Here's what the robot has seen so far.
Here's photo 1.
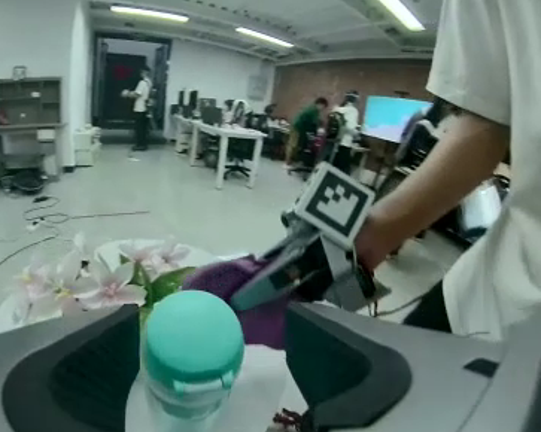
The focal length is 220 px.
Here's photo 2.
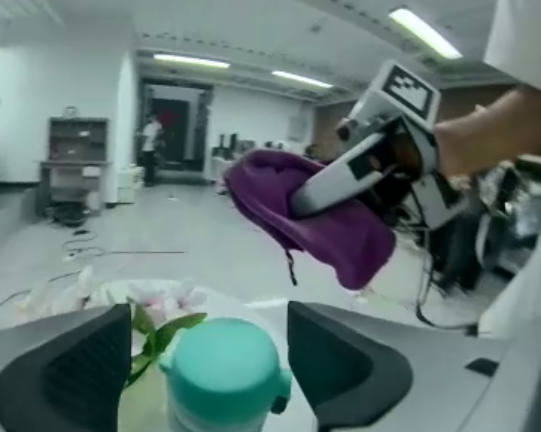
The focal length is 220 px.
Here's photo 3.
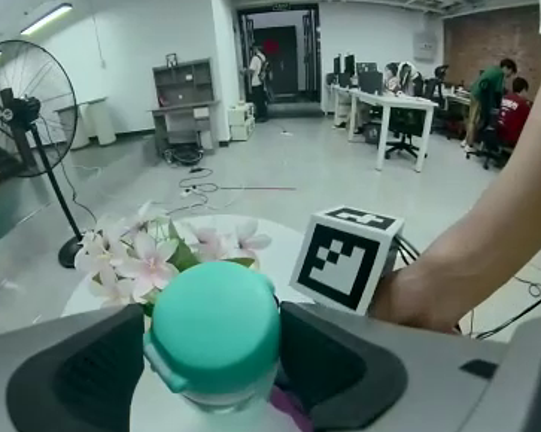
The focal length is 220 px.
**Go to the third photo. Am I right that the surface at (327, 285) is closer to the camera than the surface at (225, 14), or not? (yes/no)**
yes

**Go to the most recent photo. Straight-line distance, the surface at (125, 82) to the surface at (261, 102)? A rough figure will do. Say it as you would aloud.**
two hundred eighty centimetres

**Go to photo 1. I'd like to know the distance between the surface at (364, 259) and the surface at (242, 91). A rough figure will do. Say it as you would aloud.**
six hundred twenty-three centimetres

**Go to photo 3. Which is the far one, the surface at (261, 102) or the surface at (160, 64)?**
the surface at (261, 102)

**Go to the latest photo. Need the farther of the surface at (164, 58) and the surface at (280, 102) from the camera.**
the surface at (280, 102)

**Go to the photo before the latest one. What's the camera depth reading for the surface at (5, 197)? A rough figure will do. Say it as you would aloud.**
one hundred forty-nine centimetres

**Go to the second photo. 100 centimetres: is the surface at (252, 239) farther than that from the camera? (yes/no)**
yes

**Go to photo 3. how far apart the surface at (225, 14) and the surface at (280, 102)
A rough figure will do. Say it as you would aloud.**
two hundred sixty-six centimetres

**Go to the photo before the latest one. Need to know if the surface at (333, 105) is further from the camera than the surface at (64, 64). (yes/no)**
yes

